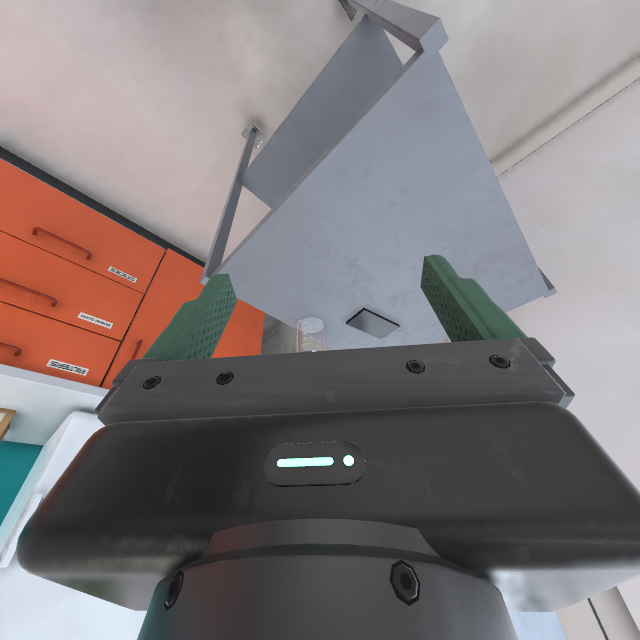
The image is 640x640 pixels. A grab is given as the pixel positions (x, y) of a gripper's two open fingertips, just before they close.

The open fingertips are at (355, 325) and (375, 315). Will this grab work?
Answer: No

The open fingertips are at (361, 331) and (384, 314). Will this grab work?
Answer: Yes

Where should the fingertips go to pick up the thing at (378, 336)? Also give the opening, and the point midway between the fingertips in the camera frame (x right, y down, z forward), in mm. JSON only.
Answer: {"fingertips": [[361, 332], [386, 314]], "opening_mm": 87, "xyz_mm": [131, 10, 671]}

